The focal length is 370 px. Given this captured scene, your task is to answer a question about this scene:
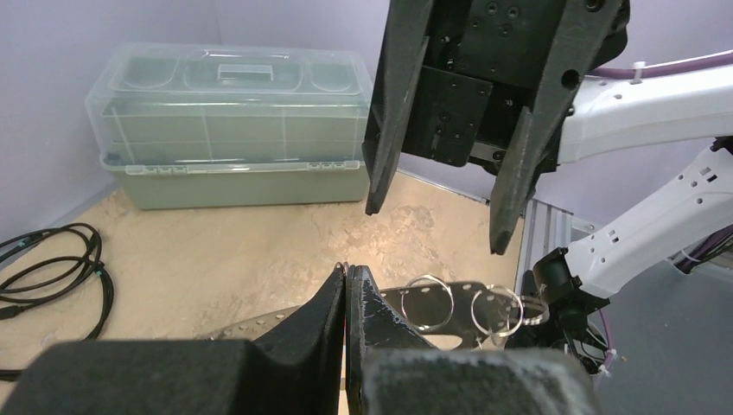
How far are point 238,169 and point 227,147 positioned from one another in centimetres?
3.6

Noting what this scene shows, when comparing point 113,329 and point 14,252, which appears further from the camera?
point 14,252

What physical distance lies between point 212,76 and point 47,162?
0.958 ft

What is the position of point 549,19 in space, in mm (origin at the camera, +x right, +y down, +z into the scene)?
(82, -88, 170)

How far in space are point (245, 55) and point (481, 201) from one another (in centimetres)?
52.9

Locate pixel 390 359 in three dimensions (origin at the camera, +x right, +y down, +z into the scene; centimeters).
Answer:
(0.2, 1.3, 3.3)

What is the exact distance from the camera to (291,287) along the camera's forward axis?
0.57 m

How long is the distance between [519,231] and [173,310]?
61.0cm

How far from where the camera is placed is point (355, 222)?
67.9cm

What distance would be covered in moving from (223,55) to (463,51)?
1.771 ft

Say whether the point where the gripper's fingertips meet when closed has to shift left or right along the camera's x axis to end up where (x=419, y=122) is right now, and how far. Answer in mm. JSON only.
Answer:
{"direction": "right", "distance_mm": 35}

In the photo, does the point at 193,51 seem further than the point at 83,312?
Yes

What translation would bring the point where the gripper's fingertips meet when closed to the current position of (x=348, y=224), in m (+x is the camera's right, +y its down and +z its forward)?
(-0.034, 0.000, 0.524)

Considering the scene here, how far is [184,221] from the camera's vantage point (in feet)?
2.06

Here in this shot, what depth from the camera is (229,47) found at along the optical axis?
0.62 meters

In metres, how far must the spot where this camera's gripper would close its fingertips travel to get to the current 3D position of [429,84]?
0.11

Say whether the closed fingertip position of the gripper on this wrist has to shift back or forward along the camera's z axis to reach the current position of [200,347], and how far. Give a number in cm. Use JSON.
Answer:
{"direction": "back", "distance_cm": 11.5}

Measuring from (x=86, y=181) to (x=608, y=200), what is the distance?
3.154ft

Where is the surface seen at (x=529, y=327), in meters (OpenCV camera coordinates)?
(0.236, 0.175, 0.555)

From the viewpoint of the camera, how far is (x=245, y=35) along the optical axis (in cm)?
79.2

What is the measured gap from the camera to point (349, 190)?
2.233 ft

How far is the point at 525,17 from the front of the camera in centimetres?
17.3

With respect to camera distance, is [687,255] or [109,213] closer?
[109,213]

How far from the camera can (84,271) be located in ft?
1.75

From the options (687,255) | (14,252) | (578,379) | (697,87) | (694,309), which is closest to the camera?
(578,379)

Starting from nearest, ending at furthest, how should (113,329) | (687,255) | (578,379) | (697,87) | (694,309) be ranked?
(578,379)
(697,87)
(113,329)
(694,309)
(687,255)

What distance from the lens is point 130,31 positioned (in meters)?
0.62
